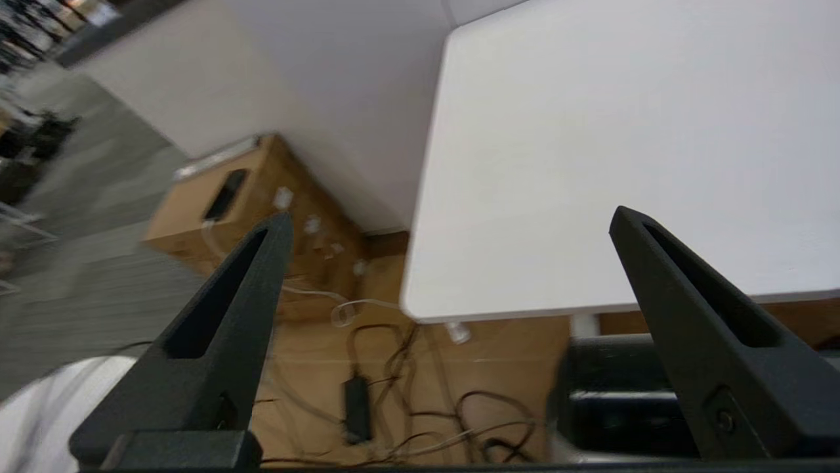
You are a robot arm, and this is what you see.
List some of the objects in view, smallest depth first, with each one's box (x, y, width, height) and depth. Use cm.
1. black smartphone: [203, 169, 45, 52], 111.6 cm
2. black power adapter: [343, 370, 30, 75], 131.9 cm
3. black cable: [373, 324, 44, 121], 136.6 cm
4. cardboard box: [145, 135, 221, 165], 137.8 cm
5. white cable: [201, 220, 199, 108], 156.6 cm

